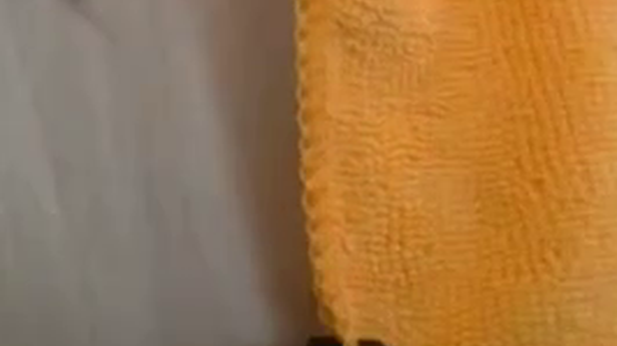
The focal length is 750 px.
> Depth of the spot at pixel (332, 19) from the viewer?
Approx. 11.1 cm.
> Check: the spot at pixel (66, 149) nearer than 5 cm to camera?
No.
> Checking: how far is the spot at pixel (124, 207) from the spot at pixel (295, 231)?
Approx. 2.5 cm.
